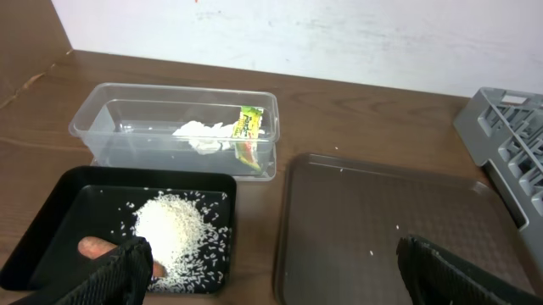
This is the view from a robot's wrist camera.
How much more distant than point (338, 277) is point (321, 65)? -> 33.4 centimetres
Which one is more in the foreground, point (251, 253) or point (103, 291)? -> Point (103, 291)
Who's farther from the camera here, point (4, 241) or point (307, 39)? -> Point (307, 39)
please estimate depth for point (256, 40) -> 69.6 centimetres
